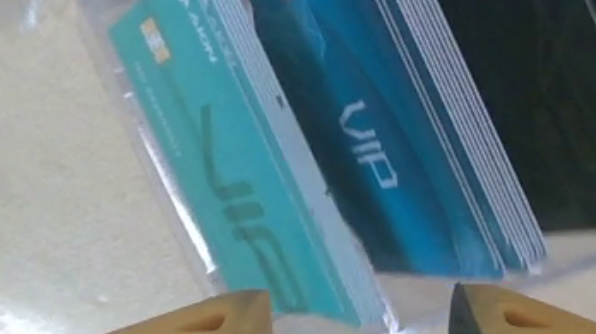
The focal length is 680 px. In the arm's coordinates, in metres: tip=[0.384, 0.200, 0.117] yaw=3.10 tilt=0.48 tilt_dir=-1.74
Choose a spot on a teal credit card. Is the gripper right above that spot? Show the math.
Teal credit card: pixel (245, 202)
Going straight down, the gripper lands at: (352, 234)
Error right in the image ≈ -0.025 m
Error up in the image ≈ 0.003 m
Image right, in the arm's axes = (cos(yaw), sin(yaw)) = (cos(3.10), sin(3.10)) = (-0.999, 0.042)
Image up, in the arm's axes = (-sin(yaw), cos(yaw)) = (-0.042, -0.999)
Move = error right × image right + error up × image up = -0.025 × (-0.999, 0.042) + 0.003 × (-0.042, -0.999) = (0.025, -0.004) m
Target = tip + move = (0.384, 0.200) + (0.025, -0.004) = (0.409, 0.196) m
Length of the move = √(0.025² + (-0.004)²) = 0.025 m
Lined up (within 0.02 m)? 0.025 ≥ 0.02, so no
